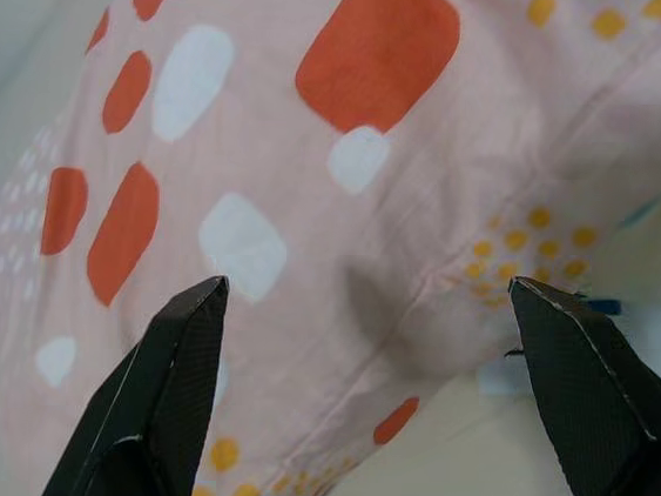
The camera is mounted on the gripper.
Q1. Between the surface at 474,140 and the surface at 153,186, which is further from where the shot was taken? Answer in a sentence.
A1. As for the surface at 153,186 and the surface at 474,140, the farther away is the surface at 153,186.

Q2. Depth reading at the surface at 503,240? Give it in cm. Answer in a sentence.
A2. The surface at 503,240 has a depth from the camera of 13.5cm.

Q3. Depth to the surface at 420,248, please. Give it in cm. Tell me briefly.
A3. The surface at 420,248 appears at a camera distance of 13.9cm.

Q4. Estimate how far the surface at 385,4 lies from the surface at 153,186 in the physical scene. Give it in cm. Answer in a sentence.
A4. The estimated distance from the surface at 385,4 to the surface at 153,186 is 10.4cm.

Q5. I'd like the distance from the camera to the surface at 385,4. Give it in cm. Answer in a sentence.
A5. The estimated depth of the surface at 385,4 from the camera is 13.6cm.

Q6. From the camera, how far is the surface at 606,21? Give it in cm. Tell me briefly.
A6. The surface at 606,21 lies at roughly 12.0cm from the camera.

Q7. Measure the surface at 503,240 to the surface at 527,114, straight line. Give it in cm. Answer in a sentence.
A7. The distance separating the surface at 503,240 and the surface at 527,114 is roughly 3.5cm.

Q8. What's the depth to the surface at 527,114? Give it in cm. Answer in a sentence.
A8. Seen from the camera, the surface at 527,114 lies at a depth of 12.3cm.

